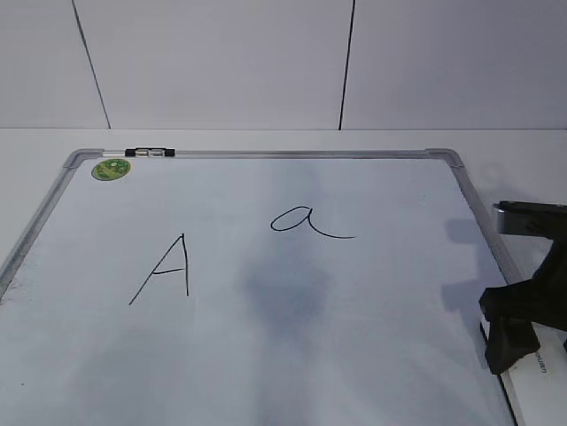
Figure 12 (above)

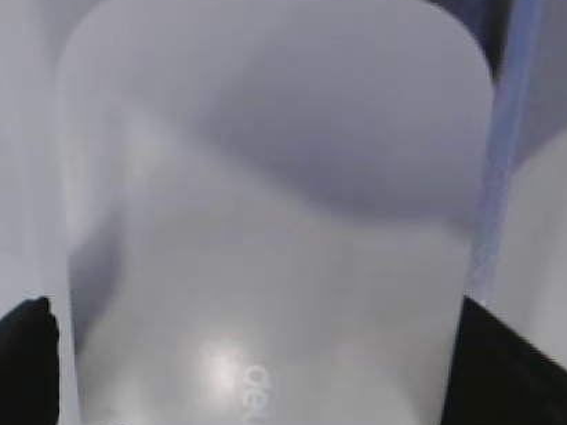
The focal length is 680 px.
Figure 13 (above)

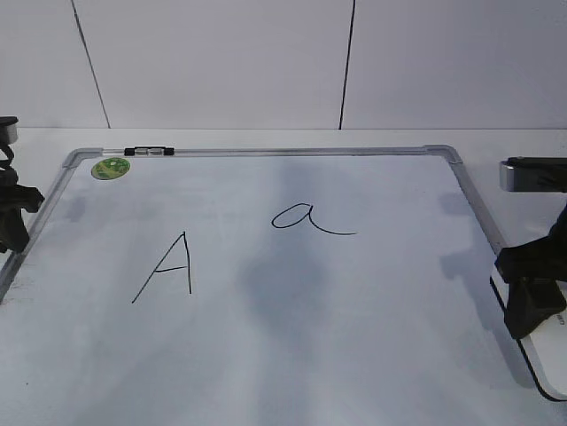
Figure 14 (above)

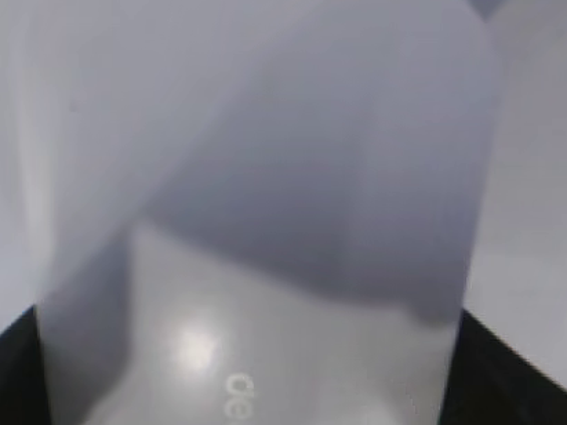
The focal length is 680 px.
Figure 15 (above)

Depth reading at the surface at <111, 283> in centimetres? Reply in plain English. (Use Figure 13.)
Depth: 10.7 cm.

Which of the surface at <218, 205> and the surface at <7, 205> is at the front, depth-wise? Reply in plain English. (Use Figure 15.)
The surface at <218, 205>.

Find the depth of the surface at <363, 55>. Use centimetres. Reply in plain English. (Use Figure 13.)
Somewhere near 8.9 cm.

